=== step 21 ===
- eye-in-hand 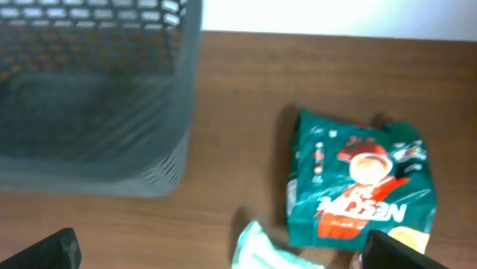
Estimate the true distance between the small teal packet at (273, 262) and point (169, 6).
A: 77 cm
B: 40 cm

B: 40 cm

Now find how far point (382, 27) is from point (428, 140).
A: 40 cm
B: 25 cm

B: 25 cm

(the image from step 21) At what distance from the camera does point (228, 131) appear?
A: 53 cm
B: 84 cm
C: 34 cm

A: 53 cm

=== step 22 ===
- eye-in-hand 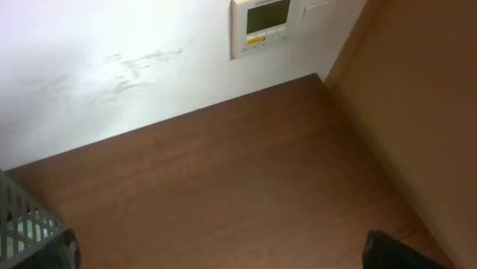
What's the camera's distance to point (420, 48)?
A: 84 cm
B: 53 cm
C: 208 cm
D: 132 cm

B: 53 cm

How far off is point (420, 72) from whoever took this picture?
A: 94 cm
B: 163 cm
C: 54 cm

C: 54 cm

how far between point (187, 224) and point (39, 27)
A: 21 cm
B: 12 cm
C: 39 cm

C: 39 cm

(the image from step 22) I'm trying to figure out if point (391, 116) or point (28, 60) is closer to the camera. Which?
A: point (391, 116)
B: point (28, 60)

B: point (28, 60)

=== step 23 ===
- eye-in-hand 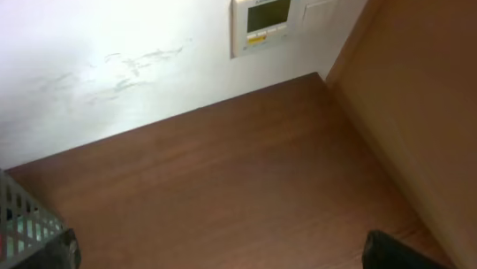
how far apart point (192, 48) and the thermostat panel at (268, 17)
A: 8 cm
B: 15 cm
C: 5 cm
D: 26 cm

B: 15 cm

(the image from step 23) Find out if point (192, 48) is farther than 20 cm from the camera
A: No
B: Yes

B: Yes

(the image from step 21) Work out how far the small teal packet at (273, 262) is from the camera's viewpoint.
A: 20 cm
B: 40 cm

B: 40 cm

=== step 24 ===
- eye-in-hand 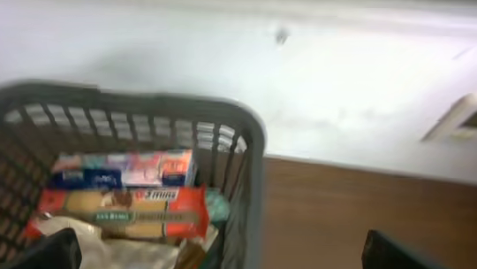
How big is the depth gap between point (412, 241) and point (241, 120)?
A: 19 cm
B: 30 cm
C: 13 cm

A: 19 cm

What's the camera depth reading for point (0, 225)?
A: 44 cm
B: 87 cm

A: 44 cm

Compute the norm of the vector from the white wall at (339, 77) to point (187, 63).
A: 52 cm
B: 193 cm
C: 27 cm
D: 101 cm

C: 27 cm

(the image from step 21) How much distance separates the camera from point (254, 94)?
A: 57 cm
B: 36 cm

A: 57 cm

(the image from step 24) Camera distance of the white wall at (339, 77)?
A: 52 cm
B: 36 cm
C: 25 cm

A: 52 cm

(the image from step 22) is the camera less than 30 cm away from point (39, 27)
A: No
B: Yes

A: No

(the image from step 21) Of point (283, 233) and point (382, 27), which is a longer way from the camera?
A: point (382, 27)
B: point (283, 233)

A: point (382, 27)

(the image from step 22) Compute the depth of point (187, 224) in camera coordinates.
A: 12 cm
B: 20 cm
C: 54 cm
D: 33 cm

C: 54 cm

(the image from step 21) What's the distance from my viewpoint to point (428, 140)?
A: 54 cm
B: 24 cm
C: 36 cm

A: 54 cm

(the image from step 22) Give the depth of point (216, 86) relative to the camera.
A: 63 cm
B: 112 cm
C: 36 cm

A: 63 cm

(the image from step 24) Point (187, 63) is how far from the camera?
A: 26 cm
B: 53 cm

B: 53 cm

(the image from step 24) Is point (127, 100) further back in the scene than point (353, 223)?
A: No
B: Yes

A: No

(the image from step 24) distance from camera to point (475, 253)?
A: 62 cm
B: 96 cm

A: 62 cm

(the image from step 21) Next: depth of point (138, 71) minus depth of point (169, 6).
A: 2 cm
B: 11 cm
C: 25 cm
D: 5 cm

B: 11 cm

